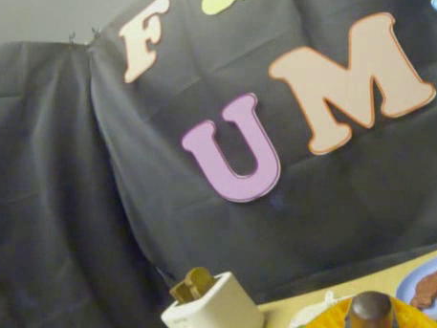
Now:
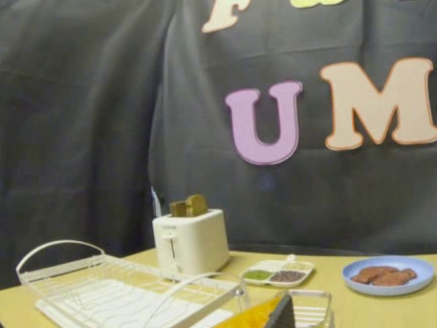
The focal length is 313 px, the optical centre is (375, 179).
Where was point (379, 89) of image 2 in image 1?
[344, 65]
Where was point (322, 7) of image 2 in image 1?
[240, 2]
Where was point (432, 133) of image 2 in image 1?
[426, 91]
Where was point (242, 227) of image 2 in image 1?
[263, 272]
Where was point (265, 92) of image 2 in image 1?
[219, 119]
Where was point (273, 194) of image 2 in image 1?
[279, 226]
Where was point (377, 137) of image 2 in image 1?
[365, 120]
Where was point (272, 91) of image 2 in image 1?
[226, 115]
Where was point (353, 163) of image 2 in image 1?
[350, 158]
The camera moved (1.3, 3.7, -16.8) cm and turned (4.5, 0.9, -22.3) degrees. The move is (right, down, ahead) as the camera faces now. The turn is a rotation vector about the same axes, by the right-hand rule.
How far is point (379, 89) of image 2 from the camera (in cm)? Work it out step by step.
Match in image 1: (344, 65)
Lens distortion: too large to triangulate
Estimated depth ≈ 94.3 cm
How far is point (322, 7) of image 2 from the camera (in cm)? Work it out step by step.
Match in image 1: (240, 2)
Lens distortion: too large to triangulate
Estimated depth ≈ 96.3 cm
